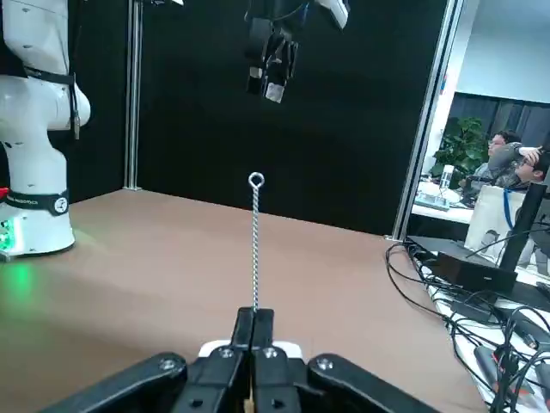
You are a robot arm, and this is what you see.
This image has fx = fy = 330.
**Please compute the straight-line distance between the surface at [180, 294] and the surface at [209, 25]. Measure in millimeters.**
1010mm

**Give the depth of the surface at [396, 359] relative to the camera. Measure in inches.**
24.1in

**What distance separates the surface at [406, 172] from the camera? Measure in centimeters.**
124.7cm

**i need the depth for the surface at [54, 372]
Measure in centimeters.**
47.2cm

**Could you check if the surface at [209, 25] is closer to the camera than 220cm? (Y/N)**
Y

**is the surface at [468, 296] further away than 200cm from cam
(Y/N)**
N

